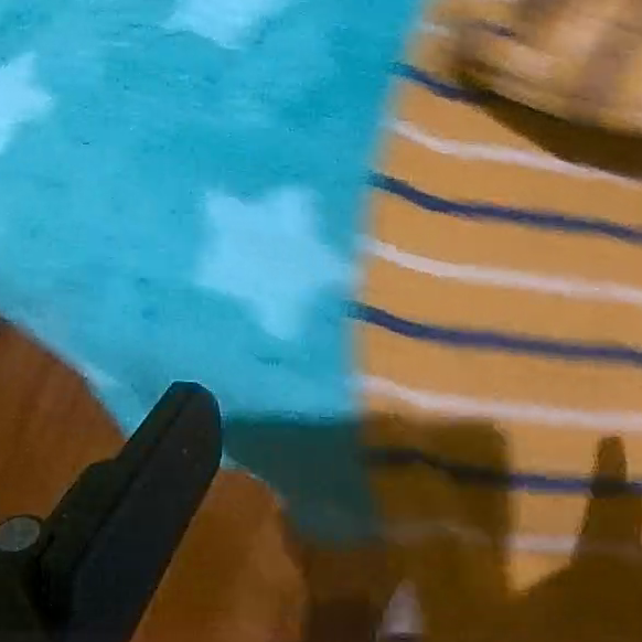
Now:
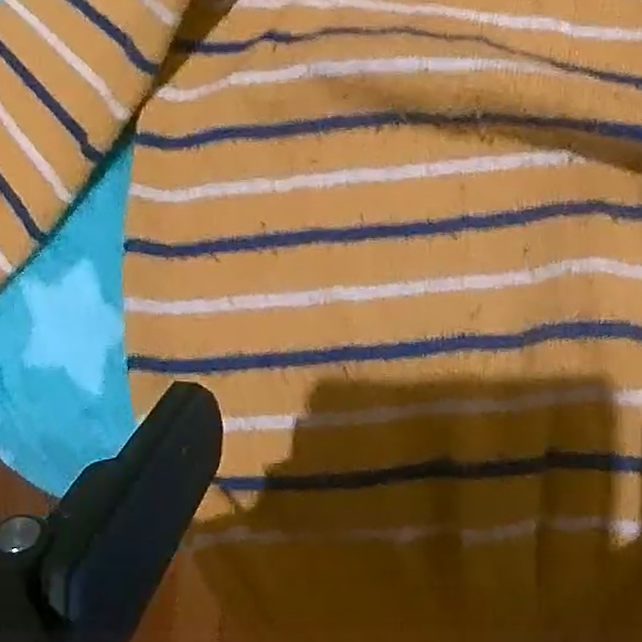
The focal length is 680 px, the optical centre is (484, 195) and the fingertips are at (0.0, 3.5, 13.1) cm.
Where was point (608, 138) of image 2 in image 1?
out of view
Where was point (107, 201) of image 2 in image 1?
[348, 127]
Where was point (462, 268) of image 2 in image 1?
out of view
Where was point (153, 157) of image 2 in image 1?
[427, 99]
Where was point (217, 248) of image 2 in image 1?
[491, 215]
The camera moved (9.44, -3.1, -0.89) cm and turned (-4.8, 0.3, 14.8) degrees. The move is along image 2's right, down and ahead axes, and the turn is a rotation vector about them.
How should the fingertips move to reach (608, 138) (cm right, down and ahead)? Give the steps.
In image 1: out of view, so can't triangulate
Depth ≈ 21.5 cm
Right of the camera = (x - centre x) · depth / focal length = (608 - 484) · 21.5 / 680 = 3.9 cm
Down from the camera = (y - centre y) · depth / focal length = (138 - 195) · 21.5 / 680 = -1.8 cm
From the fingertips = (right, down, depth) - fingertips = (3.9, -1.8, 21.5) - (0.0, 3.5, 13.1) = (3.9, -5.3, 8.4) cm
Would closing now pinch that exact spot? no
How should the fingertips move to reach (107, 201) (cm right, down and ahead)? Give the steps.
In image 1: (348, 127)
Lens distortion: too large to triangulate
Depth ≈ 24.4 cm
Right of the camera ≈ -15.2 cm
Down from the camera ≈ 0.2 cm
From the fingertips = (right, down, depth) - fingertips = (-15.2, 0.2, 24.4) - (0.0, 3.5, 13.1) = (-15.2, -3.3, 11.3) cm
Would closing now pinch that exact spot? no
